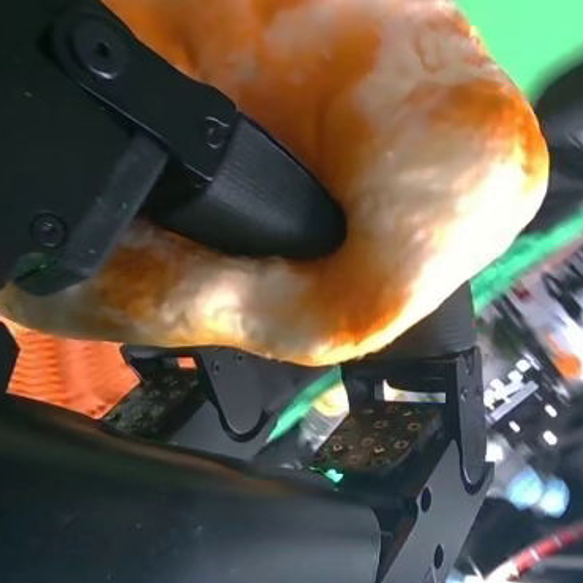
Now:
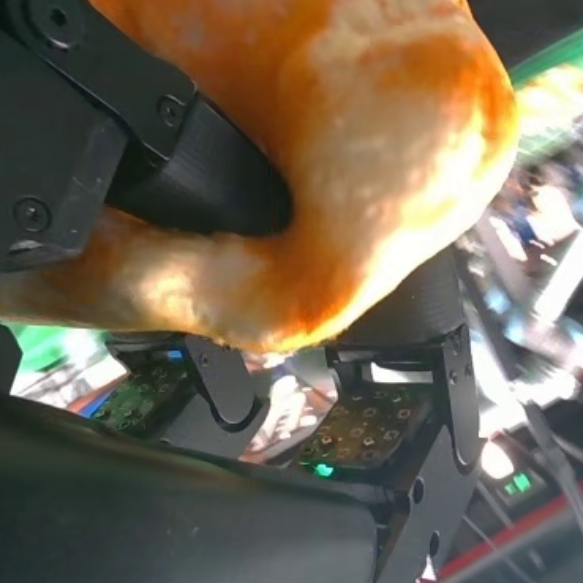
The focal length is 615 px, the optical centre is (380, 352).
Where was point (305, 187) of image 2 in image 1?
moved
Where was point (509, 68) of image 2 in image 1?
hidden
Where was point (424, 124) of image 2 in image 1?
moved
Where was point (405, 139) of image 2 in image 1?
moved
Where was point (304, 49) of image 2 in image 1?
moved
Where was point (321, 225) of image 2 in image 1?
moved
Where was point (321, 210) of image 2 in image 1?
moved
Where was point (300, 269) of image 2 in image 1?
moved
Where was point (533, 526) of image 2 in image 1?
out of view
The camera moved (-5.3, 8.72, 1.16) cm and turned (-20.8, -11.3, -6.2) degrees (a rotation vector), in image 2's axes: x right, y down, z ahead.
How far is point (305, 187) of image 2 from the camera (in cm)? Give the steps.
In image 1: it moved, so can't triangulate
Estimated depth ≈ 9.2 cm
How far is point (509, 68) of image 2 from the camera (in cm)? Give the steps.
In image 1: hidden, so can't triangulate
Estimated depth ≈ 88.4 cm
